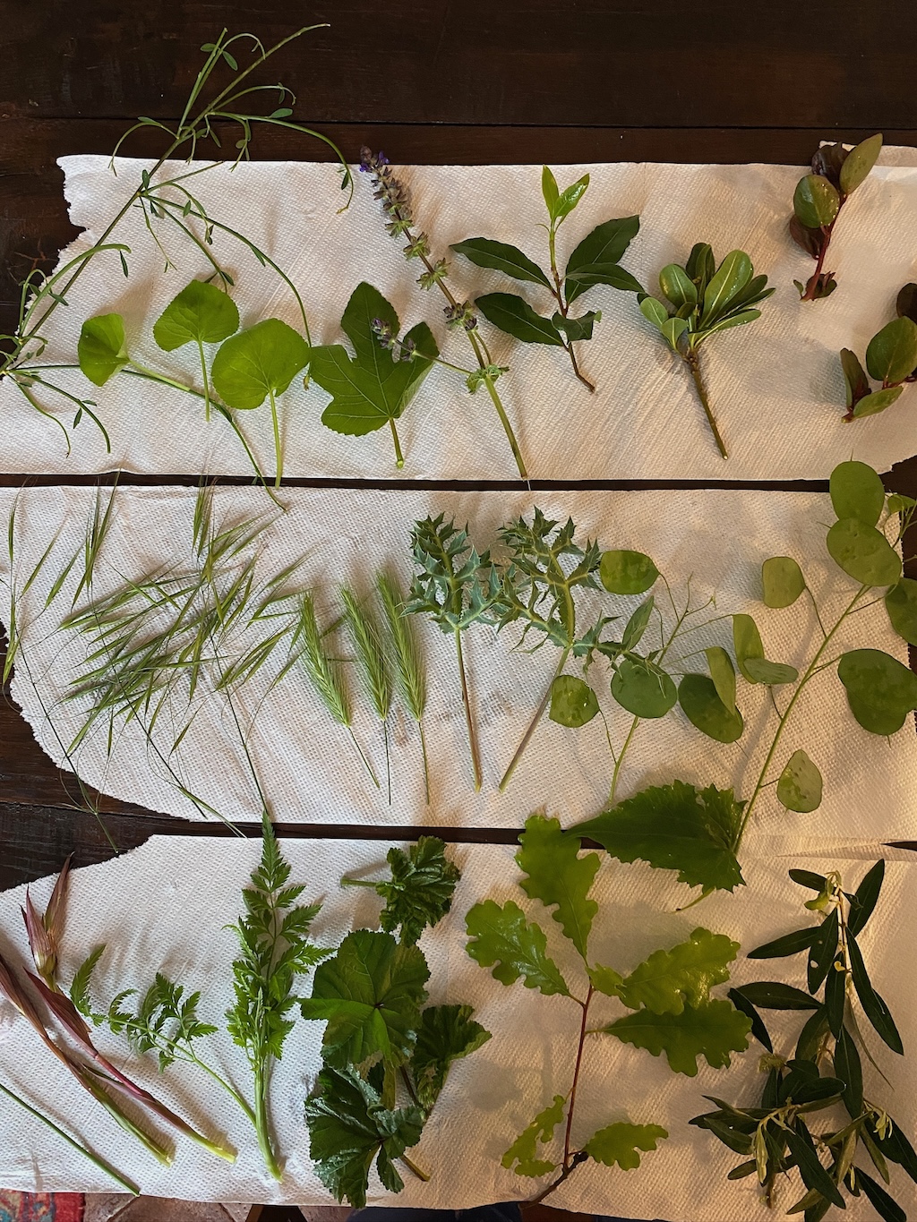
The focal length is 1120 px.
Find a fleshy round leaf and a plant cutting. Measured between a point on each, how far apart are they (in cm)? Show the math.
Fleshy round leaf: at (258, 363), depth: about 86.0 cm
Plant cutting: at (642, 991), depth: about 82.8 cm
Offset across the image: about 55.3 cm
Depth offset = 86.0 - 82.8 = 3.2 cm
Total distance = sqrt(offset across the image^2 + depth offset^2) = sqrt(55.3^2 + 3.2^2) = 55.4 cm
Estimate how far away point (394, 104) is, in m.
0.898
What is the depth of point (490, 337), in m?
0.887
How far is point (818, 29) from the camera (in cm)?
89.3
